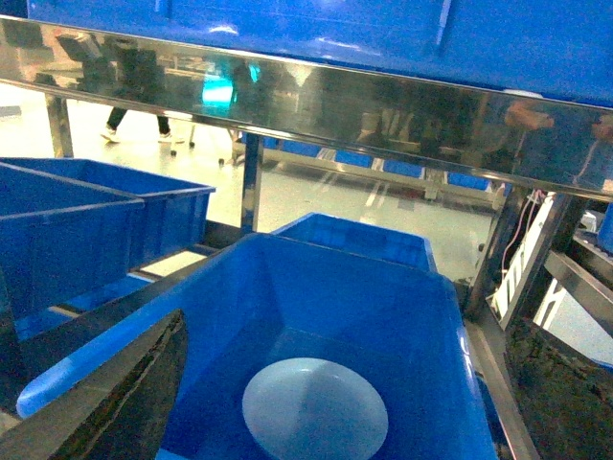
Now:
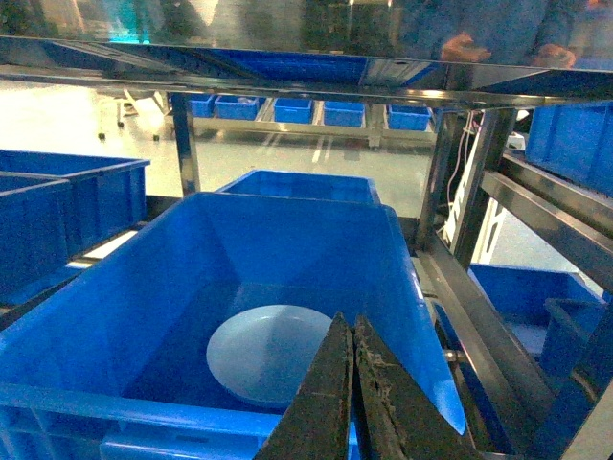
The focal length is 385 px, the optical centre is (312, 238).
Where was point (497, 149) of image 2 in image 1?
[567, 229]
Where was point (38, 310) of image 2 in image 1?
[105, 338]
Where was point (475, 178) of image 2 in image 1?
[539, 256]
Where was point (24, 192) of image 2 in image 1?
[104, 207]
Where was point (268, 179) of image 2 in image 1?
[324, 223]
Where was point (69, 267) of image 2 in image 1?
[128, 278]
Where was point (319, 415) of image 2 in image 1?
on the gripper
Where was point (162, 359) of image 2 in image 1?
[199, 395]
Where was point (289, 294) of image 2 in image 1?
[331, 349]
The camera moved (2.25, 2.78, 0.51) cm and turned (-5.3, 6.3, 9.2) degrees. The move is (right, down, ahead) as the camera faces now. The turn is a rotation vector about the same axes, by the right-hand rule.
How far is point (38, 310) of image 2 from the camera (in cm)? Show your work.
Same point in image 1: (105, 338)
Lens distortion: small
With the camera's turn undone = (105, 338) rotated by (5.3, -6.3, -9.2) degrees = (70, 342)
Parallax in x = 70 − 38 = 32 px
Pixels from centre = 70 − 312 = -242 px
Depth = (focal length × move right − pixels from centre × move ahead) / parallax = (385 × 2.25 − (-242) × 0.51) / 32 = (866.25 − (-123.42)) / 32 = 989.67 / 32 = 30.9 cm
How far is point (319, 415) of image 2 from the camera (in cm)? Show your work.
Same point in image 1: it moves with the camera, so can't triangulate
Estimated depth ≈ 6.6 cm
